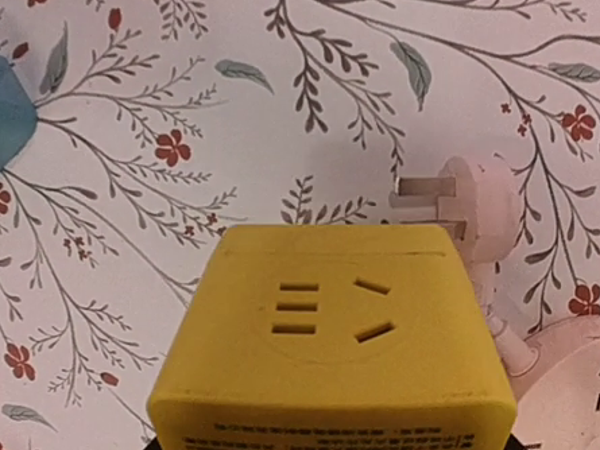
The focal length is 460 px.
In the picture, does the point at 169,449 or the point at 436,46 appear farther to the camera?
the point at 436,46

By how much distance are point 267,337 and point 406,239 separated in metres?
0.043

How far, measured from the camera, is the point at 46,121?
6.75 inches

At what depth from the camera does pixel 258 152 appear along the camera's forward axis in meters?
0.168

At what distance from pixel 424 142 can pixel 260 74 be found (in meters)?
0.066

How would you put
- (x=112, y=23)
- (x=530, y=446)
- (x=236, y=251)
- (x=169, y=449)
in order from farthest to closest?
(x=112, y=23) → (x=530, y=446) → (x=236, y=251) → (x=169, y=449)

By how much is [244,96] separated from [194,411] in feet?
0.417

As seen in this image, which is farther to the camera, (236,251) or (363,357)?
(236,251)

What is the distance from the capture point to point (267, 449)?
0.067 meters

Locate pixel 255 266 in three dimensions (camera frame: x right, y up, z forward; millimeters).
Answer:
(-9, -9, 96)

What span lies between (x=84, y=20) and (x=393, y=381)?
0.602 ft

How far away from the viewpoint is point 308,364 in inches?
2.79

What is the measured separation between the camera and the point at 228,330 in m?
0.078

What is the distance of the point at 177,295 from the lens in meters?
0.173

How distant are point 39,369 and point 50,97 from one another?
4.70 inches

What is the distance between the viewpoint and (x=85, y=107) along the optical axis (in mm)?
170

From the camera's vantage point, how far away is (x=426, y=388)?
0.212 feet

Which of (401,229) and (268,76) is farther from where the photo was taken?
(268,76)

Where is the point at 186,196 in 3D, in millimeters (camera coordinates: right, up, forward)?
(-43, 11, 170)

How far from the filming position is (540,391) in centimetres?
14.0

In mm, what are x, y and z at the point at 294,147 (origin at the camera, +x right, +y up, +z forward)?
(-2, 28, 167)

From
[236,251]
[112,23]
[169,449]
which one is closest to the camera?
[169,449]
